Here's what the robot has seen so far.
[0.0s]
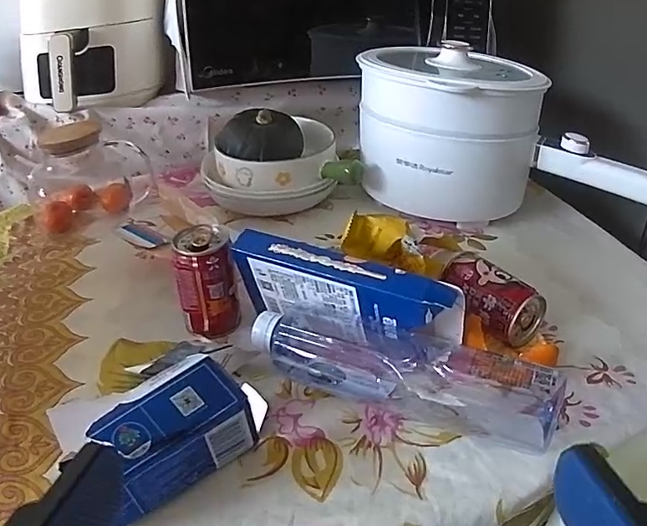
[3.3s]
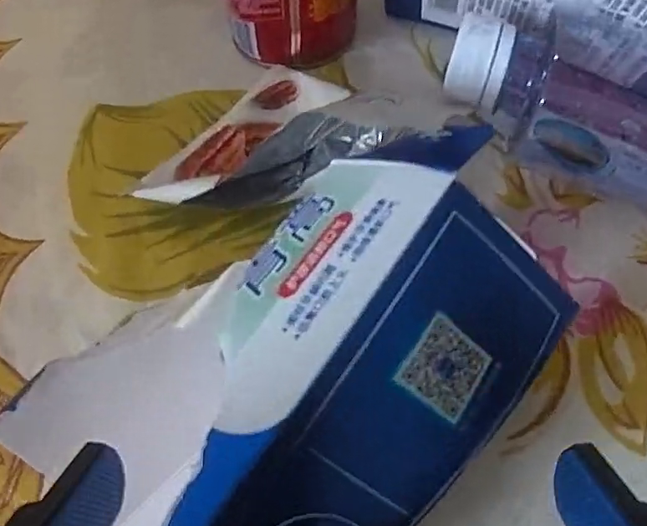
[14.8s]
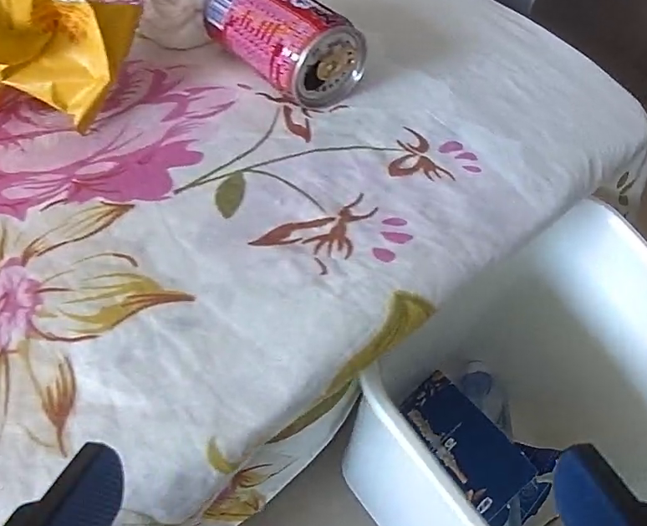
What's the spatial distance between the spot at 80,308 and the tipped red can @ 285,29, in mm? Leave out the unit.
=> 155
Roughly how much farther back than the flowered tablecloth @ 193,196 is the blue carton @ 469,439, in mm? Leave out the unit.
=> 145
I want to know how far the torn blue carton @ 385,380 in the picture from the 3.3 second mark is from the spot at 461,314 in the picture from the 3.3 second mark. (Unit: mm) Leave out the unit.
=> 19
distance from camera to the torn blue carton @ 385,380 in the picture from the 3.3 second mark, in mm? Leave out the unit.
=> 85
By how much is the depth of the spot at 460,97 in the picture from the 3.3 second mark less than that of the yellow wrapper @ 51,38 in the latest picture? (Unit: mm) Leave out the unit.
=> 65
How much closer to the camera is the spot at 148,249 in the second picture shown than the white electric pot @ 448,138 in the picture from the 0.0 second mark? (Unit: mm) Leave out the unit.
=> 362
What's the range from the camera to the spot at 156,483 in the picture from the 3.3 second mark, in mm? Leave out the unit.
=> 135
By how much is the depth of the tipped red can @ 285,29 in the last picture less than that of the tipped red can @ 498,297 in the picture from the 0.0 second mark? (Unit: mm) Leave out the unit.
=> 170
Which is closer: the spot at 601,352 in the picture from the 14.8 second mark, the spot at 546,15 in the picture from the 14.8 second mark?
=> spot at 601,352 in the picture from the 14.8 second mark
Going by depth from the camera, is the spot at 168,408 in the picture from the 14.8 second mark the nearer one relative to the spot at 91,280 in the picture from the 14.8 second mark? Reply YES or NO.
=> YES
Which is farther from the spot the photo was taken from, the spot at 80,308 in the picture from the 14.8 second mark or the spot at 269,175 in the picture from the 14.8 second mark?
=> spot at 269,175 in the picture from the 14.8 second mark
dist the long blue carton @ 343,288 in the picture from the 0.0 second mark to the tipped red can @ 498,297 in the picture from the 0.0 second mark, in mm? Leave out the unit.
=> 133
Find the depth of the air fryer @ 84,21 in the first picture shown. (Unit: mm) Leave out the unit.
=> 636
